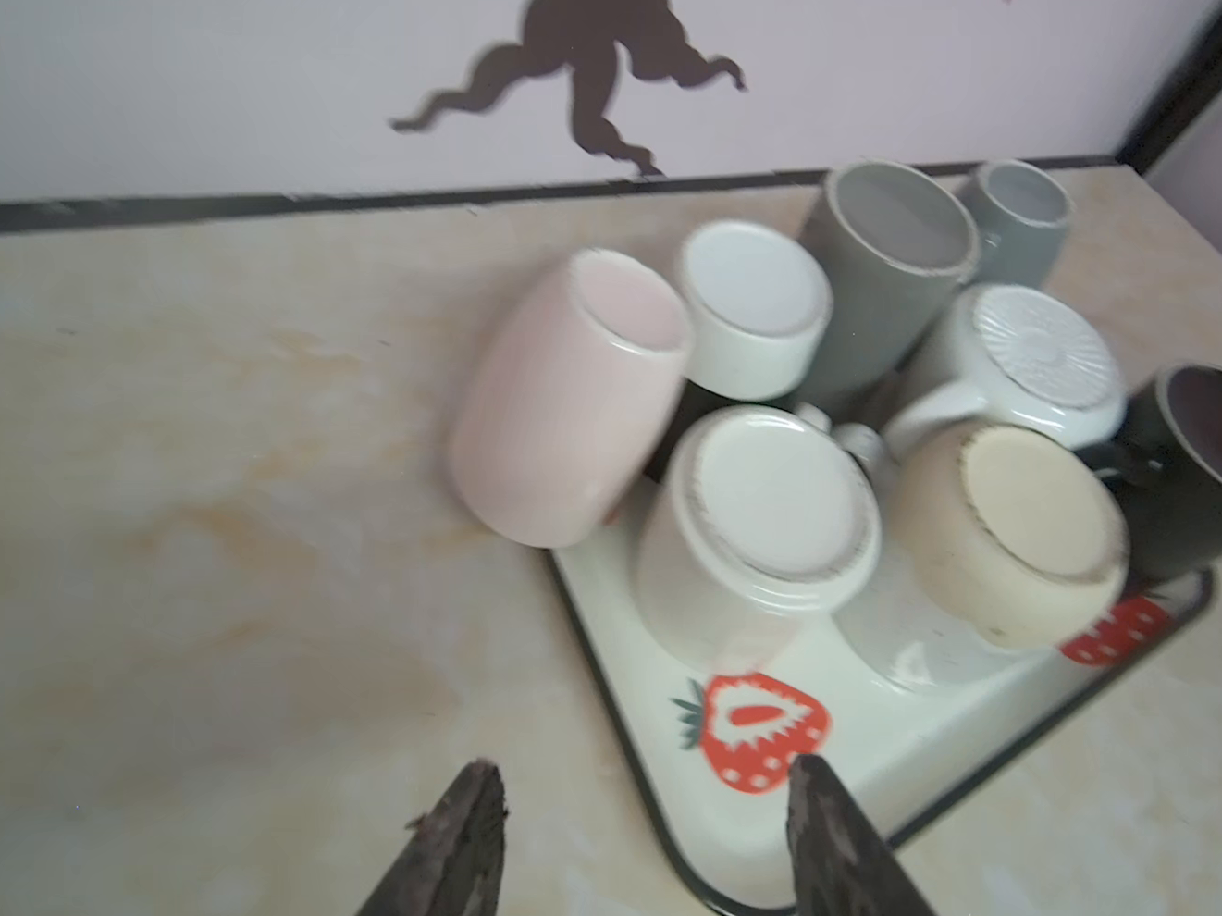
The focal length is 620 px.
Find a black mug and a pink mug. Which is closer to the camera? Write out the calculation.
Black mug: pixel (1209, 466), depth: about 26.4 cm
Pink mug: pixel (573, 389), depth: about 22.6 cm
Compare the depths: 22.6 < 26.4
Closer: pink mug
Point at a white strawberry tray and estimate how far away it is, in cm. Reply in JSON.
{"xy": [709, 740], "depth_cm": 26.3}
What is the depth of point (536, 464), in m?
0.248
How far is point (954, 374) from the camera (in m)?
0.292
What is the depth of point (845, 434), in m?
0.293
